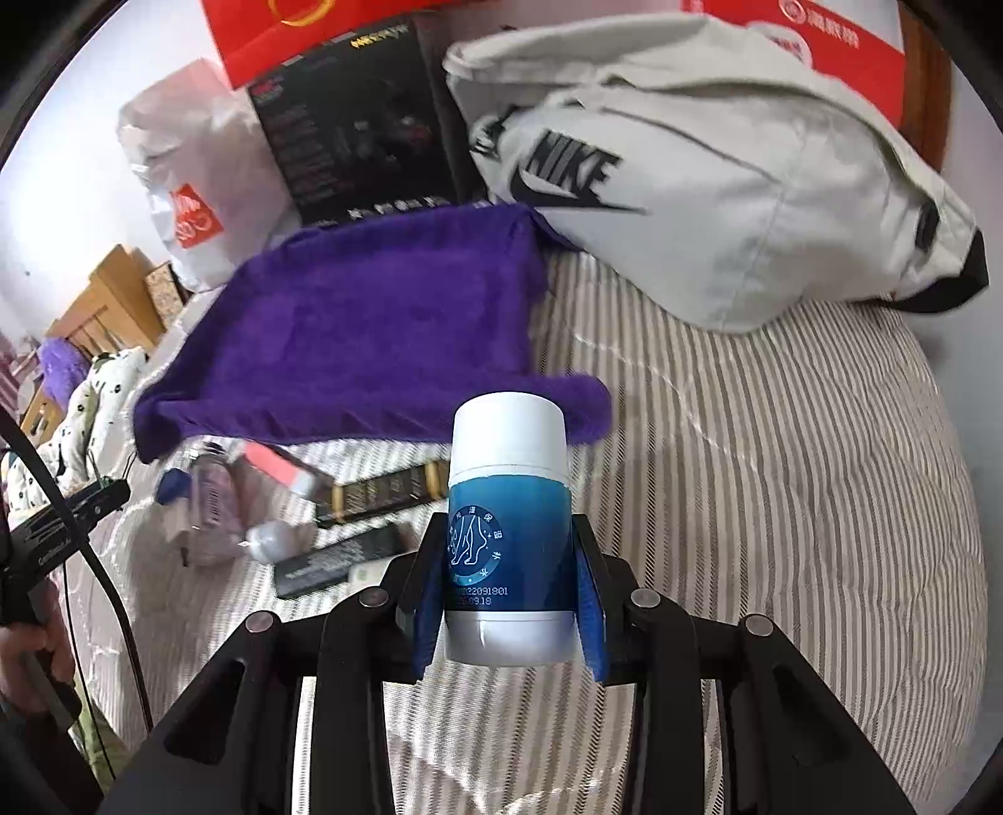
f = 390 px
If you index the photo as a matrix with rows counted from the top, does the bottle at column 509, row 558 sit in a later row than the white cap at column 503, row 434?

yes

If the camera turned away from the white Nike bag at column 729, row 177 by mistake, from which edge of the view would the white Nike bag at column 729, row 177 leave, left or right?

right

